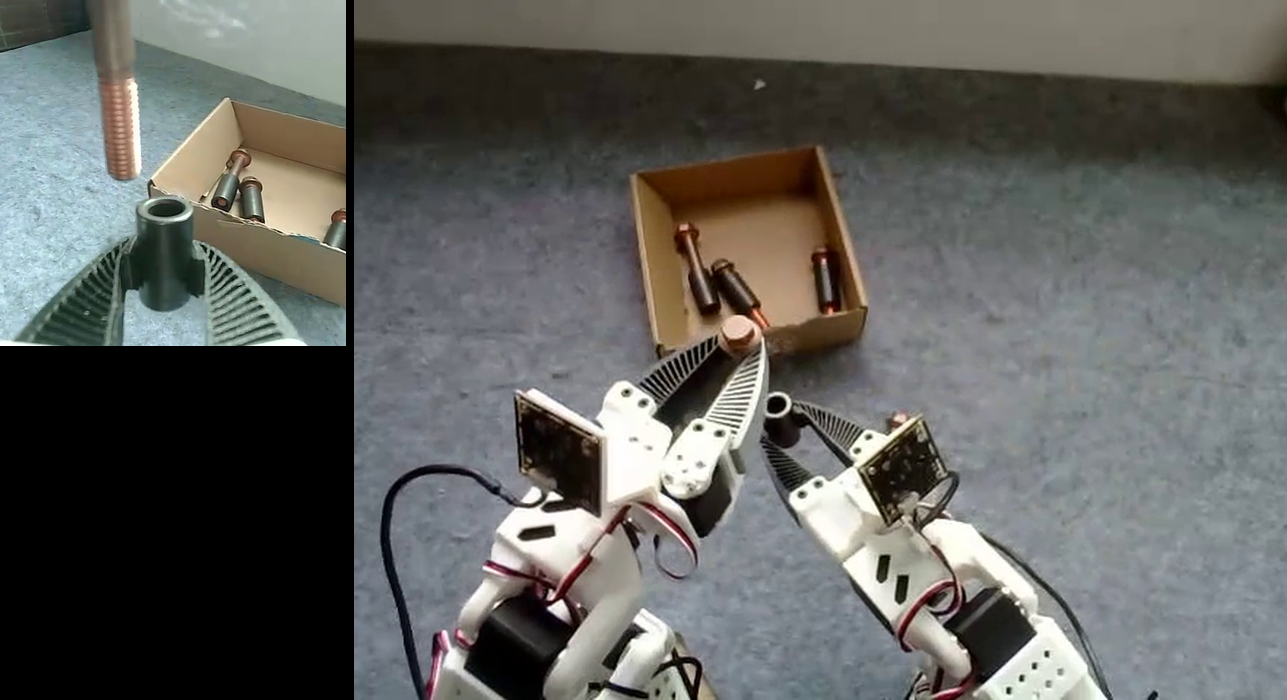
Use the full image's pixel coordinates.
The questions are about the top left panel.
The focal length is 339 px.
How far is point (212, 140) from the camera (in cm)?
31.1
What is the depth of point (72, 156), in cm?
35.5
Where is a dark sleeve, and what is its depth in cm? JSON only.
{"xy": [163, 253], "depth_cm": 10.1}
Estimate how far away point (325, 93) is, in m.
0.457
